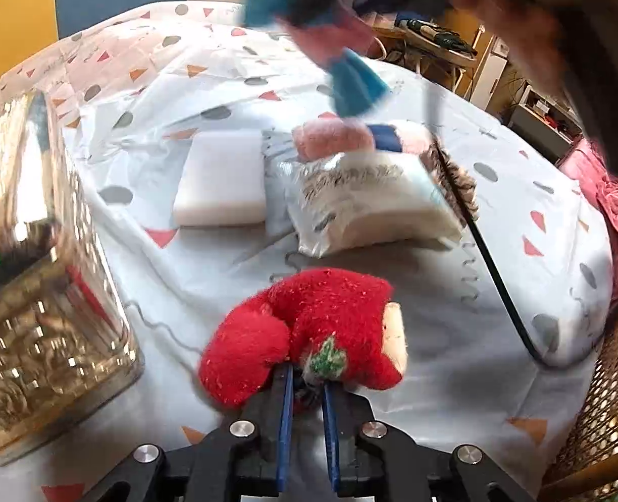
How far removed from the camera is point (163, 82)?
0.301 m

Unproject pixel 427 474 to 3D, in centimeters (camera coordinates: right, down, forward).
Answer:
(2.9, 5.2, 5.6)

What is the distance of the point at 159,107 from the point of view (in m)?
0.282

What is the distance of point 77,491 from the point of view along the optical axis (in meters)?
0.078

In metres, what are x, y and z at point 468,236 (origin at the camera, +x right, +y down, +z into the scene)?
(0.126, -0.014, 0.222)

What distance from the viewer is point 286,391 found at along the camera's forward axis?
0.087 meters

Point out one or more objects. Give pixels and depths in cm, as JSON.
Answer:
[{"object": "red plush", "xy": [308, 328], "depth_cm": 10.0}, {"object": "bench", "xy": [409, 388], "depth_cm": 13.8}]

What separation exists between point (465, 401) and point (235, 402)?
0.387 ft

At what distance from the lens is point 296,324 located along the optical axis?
10.5 centimetres

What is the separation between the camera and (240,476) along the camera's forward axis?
0.056 metres

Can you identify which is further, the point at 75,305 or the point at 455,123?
the point at 455,123

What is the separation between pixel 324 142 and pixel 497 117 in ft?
8.506

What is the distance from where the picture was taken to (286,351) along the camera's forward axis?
0.102 metres

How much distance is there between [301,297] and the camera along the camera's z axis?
0.111m

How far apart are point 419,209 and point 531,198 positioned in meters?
0.228

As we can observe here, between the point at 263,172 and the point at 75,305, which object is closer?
the point at 75,305

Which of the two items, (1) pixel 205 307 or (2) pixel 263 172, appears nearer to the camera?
(1) pixel 205 307

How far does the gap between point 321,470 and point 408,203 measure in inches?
6.06
